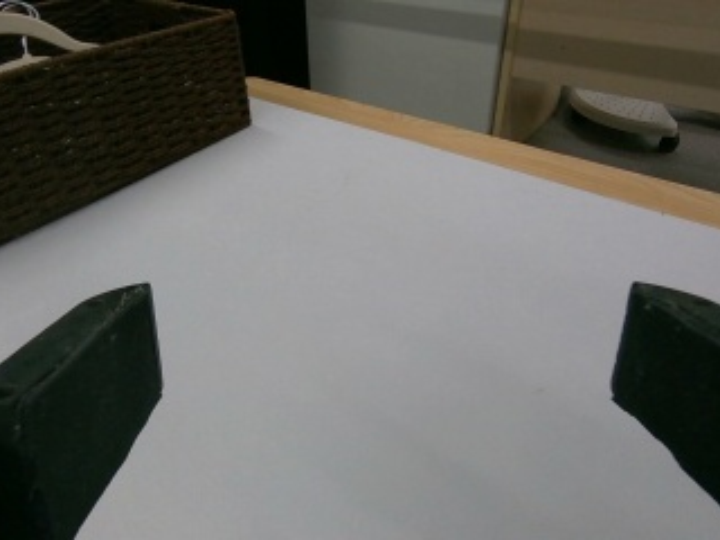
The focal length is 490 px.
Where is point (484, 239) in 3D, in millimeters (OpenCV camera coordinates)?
(95, -23, 378)

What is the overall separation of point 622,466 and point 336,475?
137 millimetres

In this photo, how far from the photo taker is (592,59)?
4.321 feet

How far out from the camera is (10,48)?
552 mm

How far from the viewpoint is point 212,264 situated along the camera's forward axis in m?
0.366

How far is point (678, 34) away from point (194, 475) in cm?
142.3

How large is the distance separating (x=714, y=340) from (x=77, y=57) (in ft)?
1.494

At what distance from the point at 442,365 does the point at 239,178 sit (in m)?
0.280

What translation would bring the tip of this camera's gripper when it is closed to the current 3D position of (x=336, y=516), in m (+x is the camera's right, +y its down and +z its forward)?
(-0.015, 0.106, 0.110)

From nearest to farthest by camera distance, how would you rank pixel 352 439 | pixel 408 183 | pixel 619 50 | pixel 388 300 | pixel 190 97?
pixel 352 439 → pixel 388 300 → pixel 408 183 → pixel 190 97 → pixel 619 50

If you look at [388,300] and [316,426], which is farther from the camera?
[388,300]

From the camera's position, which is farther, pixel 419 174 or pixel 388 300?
pixel 419 174

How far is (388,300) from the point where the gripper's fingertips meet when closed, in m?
0.218

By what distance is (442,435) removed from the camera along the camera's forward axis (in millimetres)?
252

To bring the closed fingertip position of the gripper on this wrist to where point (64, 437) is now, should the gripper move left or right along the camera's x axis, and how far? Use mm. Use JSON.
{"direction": "left", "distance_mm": 44}

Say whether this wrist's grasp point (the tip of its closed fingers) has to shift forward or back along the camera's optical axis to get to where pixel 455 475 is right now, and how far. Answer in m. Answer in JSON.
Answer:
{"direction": "forward", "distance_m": 0.123}

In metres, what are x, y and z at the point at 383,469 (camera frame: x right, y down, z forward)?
(0.011, 0.097, 0.239)

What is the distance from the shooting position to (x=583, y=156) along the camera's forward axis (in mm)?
1710

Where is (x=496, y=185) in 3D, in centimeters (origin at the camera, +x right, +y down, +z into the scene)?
(12.0, -7.5, 43.7)

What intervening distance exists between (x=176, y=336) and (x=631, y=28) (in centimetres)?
137.2

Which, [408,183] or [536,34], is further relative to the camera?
[536,34]

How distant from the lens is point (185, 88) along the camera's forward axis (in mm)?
469

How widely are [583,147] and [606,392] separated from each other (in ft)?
5.584

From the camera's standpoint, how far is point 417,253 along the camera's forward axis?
36.9cm

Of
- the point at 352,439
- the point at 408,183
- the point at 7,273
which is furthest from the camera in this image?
the point at 408,183

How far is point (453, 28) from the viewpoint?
1450 mm

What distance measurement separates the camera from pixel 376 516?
22.2 cm
